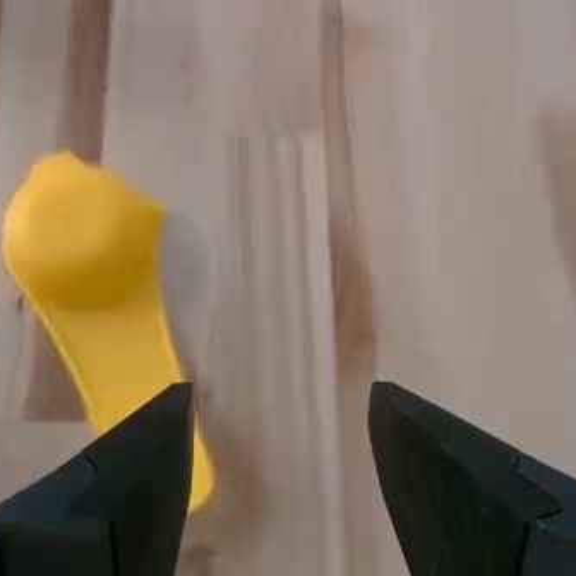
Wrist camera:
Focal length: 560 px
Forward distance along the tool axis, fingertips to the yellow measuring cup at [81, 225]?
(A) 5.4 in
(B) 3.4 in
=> (B) 3.4 in
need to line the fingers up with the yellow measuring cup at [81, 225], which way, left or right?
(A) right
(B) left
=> (B) left
